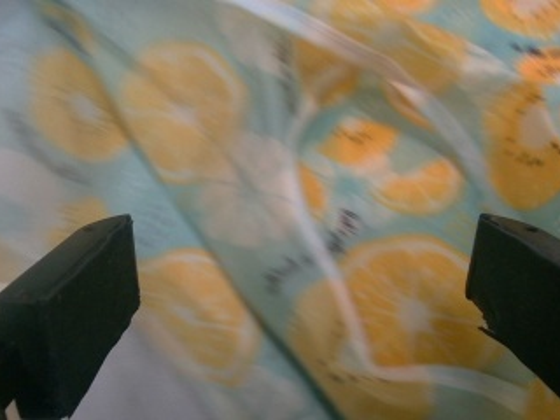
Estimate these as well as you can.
Of the two, pixel (21,373) and pixel (541,105), which one is farther back?
Answer: pixel (541,105)
Of the two, pixel (154,182) and pixel (179,312), which one is farther back?
Answer: pixel (154,182)
Of the two, pixel (172,18) and pixel (354,242), which one is farther back?
Answer: pixel (172,18)
